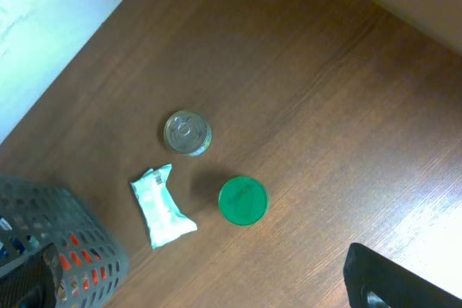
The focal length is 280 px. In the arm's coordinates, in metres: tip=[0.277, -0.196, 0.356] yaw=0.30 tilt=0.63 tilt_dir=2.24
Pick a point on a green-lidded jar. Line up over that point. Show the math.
Green-lidded jar: pixel (244, 200)
Spot straight below the gripper: (260, 214)
Error right in the image ≈ -0.021 m
Error up in the image ≈ 0.018 m
Image right, in the arm's axes = (cos(yaw), sin(yaw)) = (cos(0.30), sin(0.30)) = (0.955, 0.296)
Image up, in the arm's axes = (-sin(yaw), cos(yaw)) = (-0.296, 0.955)
Move = error right × image right + error up × image up = -0.021 × (0.955, 0.296) + 0.018 × (-0.296, 0.955) = (-0.025, 0.011) m
New position = tip + move = (0.277, -0.196) + (-0.025, 0.011) = (0.252, -0.185) m
Distance to move = √((-0.025)² + 0.011²) = 0.027 m
Lined up to begin with (within 0.02 m)? 0.027 ≥ 0.02, so no
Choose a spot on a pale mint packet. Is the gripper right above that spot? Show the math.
Pale mint packet: pixel (169, 224)
Spot straight below the gripper: (260, 214)
Error right in the image ≈ -0.148 m
Error up in the image ≈ -0.022 m
Image right, in the arm's axes = (cos(yaw), sin(yaw)) = (cos(0.30), sin(0.30)) = (0.955, 0.296)
Image up, in the arm's axes = (-sin(yaw), cos(yaw)) = (-0.296, 0.955)
Move = error right × image right + error up × image up = -0.148 × (0.955, 0.296) + (-0.022) × (-0.296, 0.955) = (-0.135, -0.065) m
New position = tip + move = (0.277, -0.196) + (-0.135, -0.065) = (0.142, -0.261) m
Distance to move = √((-0.135)² + (-0.065)²) = 0.150 m
Lined up (within 0.02 m)? 0.150 ≥ 0.02, so no
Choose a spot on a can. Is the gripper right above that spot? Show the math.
Can: pixel (188, 133)
Spot straight below the gripper: (260, 214)
Error right in the image ≈ -0.117 m
Error up in the image ≈ 0.125 m
Image right, in the arm's axes = (cos(yaw), sin(yaw)) = (cos(0.30), sin(0.30)) = (0.955, 0.296)
Image up, in the arm's axes = (-sin(yaw), cos(yaw)) = (-0.296, 0.955)
Move = error right × image right + error up × image up = -0.117 × (0.955, 0.296) + 0.125 × (-0.296, 0.955) = (-0.149, 0.085) m
New position = tip + move = (0.277, -0.196) + (-0.149, 0.085) = (0.128, -0.111) m
Distance to move = √((-0.149)² + 0.085²) = 0.172 m
Lined up (within 0.02 m)? 0.172 ≥ 0.02, so no
